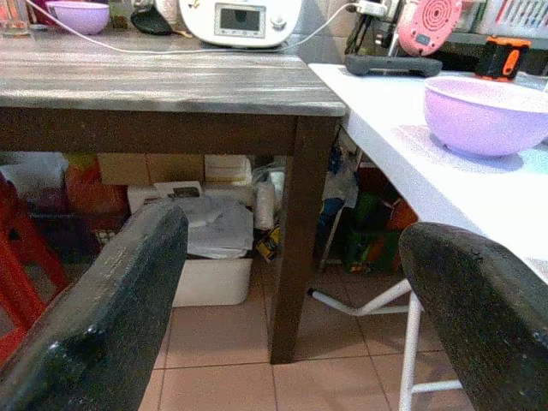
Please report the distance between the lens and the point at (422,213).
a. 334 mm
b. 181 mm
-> a
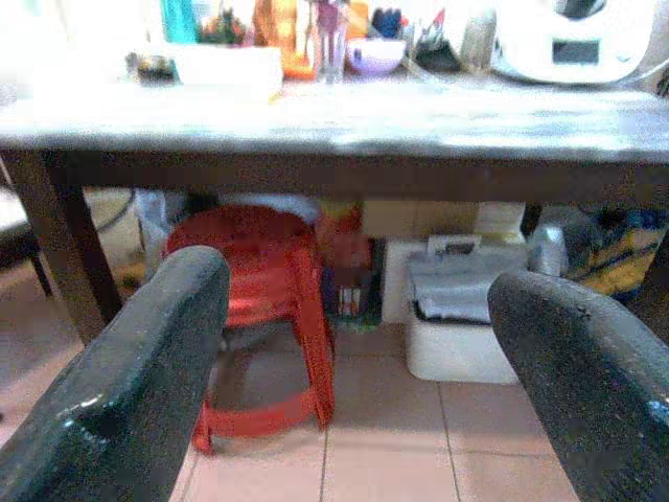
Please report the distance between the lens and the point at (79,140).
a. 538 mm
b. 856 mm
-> a
